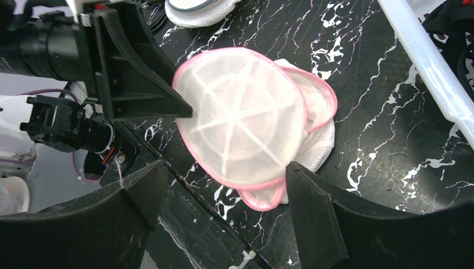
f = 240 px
fingertips to the white basket seen at <453, 100> along approach axis = 40 mm.
L/R of the white basket seen at <453, 100> w.r.t. gripper = Right.
